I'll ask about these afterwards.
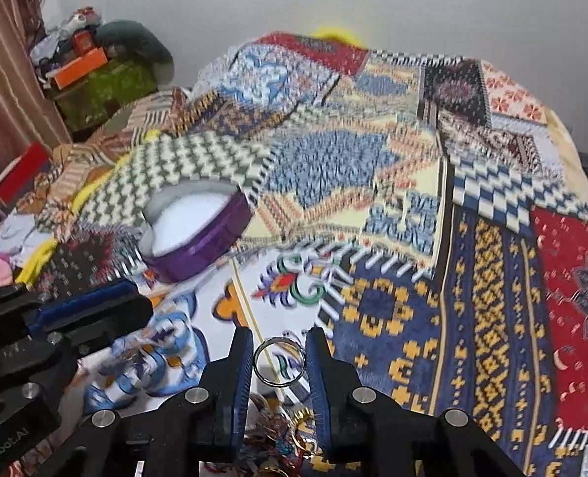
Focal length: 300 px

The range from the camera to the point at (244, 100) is forty-nine centimetres.
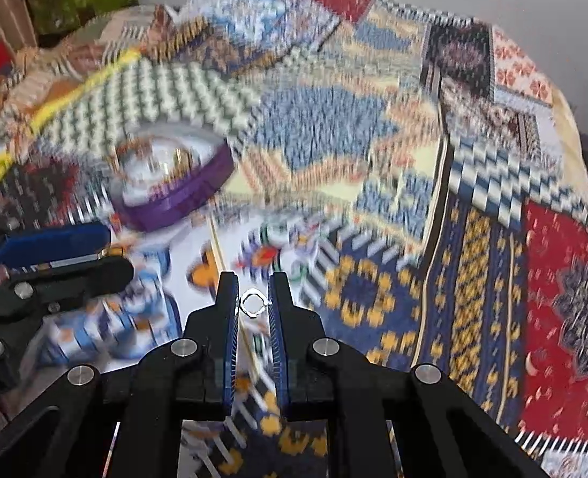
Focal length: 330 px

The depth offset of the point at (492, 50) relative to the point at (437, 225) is twenty-eight centimetres.
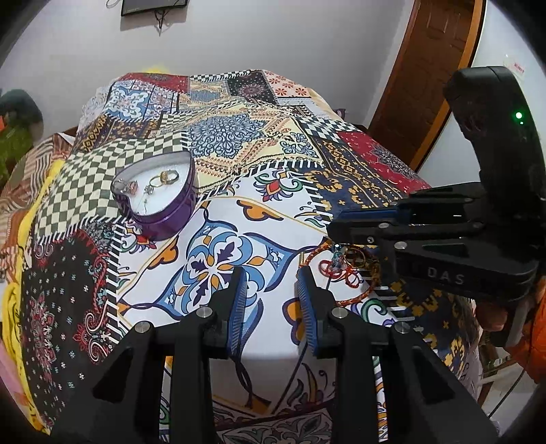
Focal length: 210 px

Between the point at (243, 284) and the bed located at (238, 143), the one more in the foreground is the point at (243, 284).
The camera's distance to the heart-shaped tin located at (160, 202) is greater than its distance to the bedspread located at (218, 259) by three centimetres.
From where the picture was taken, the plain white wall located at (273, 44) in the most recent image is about one hundred seven centimetres away.
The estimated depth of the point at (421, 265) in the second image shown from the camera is twenty centimetres.
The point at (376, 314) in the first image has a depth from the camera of sixteen centimetres.
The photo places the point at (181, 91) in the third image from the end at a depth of eighty-nine centimetres.
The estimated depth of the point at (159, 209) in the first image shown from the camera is twenty-six centimetres.
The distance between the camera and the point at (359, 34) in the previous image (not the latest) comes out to fifty-two centimetres.
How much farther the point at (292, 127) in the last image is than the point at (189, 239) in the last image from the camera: eleven centimetres.
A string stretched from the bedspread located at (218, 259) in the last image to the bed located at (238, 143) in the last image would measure nineteen centimetres.
